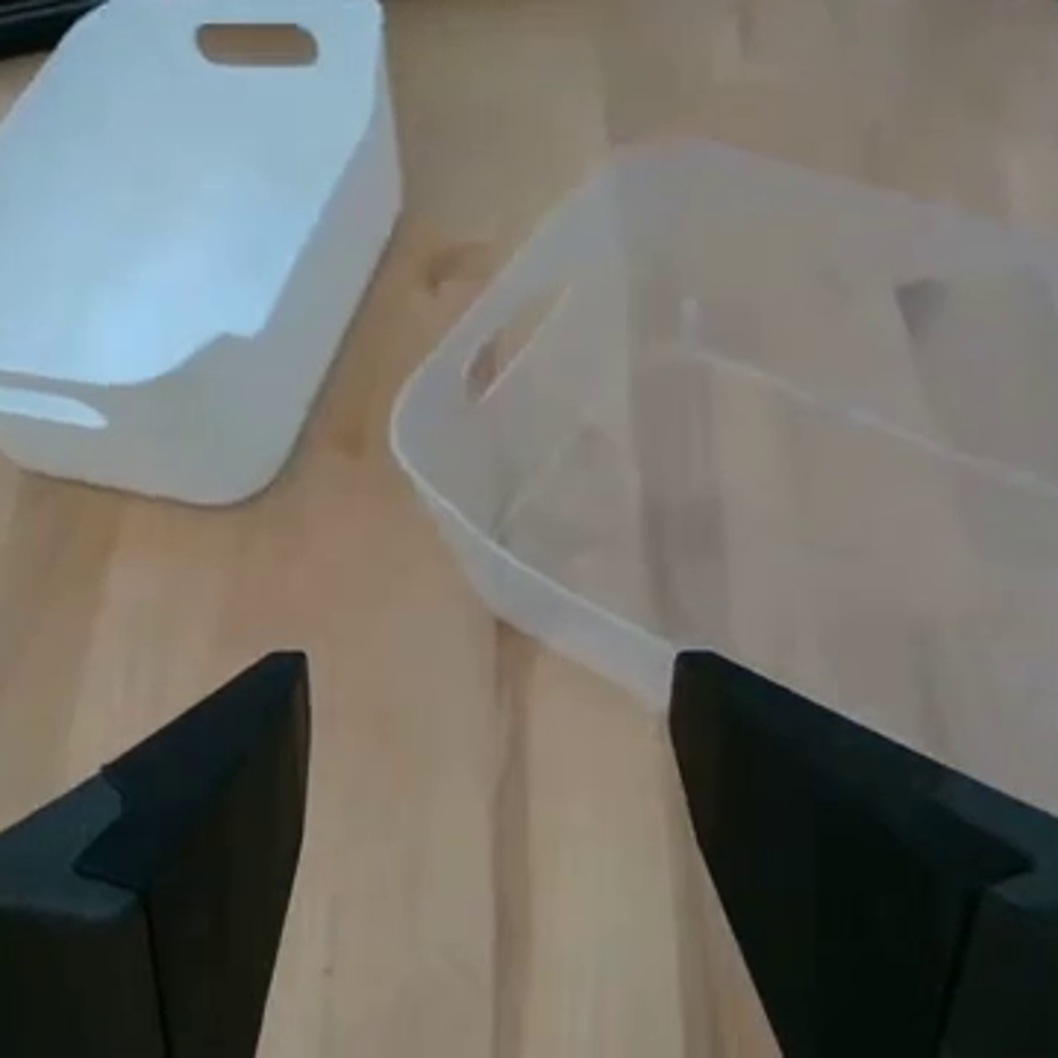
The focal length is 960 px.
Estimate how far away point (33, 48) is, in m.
0.545
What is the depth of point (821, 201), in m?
0.365
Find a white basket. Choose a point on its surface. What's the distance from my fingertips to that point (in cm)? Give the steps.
Where the fingertips would meet: at (487, 705), depth ≈ 11.0 cm
White basket: at (113, 304), depth ≈ 41.9 cm
Forward = object depth - fingertip depth = 41.9 - 11.0 = 30.9 cm
Right of the fingertips ≈ -13.6 cm
Down from the fingertips ≈ -12.2 cm
Distance = √(forward² + right² + down²) = √(30.9² + (-13.6)² + (-12.2)²) = 35.9 cm
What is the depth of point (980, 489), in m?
0.291
